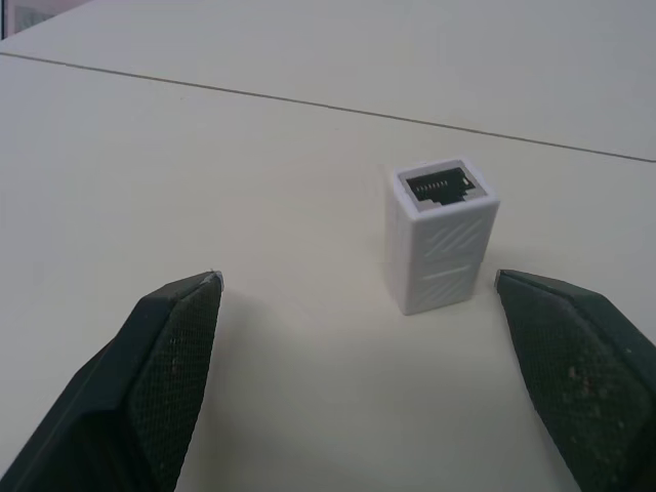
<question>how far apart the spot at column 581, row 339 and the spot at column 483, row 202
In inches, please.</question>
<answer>1.5 inches</answer>
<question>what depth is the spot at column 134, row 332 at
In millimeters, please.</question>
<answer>That's 65 millimeters.</answer>
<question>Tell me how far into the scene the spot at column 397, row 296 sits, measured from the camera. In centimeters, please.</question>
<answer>That's 11.5 centimeters.</answer>
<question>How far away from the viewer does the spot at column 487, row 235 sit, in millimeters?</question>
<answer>Around 100 millimeters.</answer>
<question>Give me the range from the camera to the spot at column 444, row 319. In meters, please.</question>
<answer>About 0.115 meters.</answer>
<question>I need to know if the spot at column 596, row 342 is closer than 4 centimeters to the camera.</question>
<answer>No</answer>
